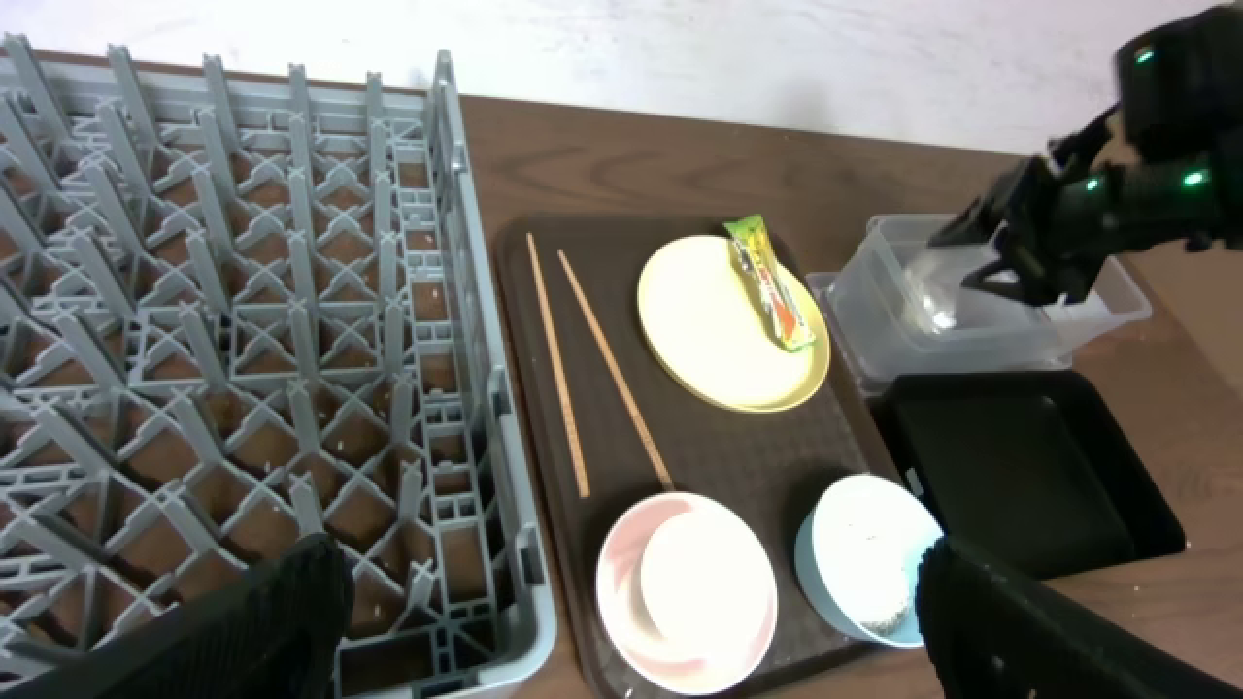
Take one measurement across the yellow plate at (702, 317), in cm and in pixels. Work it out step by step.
Actual size ≈ 18.7 cm
Opposite edges: (639, 281), (827, 375)
Size in pixels = √((827 − 639)² + (375 − 281)²) = 210 px
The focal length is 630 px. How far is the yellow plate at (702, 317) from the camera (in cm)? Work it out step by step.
Depth = focal length × actual size ÷ size in pixels = 630 × 18.7 ÷ 210 = 56.1 cm
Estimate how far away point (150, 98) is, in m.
0.485
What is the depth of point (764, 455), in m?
0.516
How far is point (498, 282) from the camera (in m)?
0.526
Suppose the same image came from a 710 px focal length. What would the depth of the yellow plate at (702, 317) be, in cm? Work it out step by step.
Depth = focal length × actual size ÷ size in pixels = 710 × 18.7 ÷ 210 = 63.2 cm
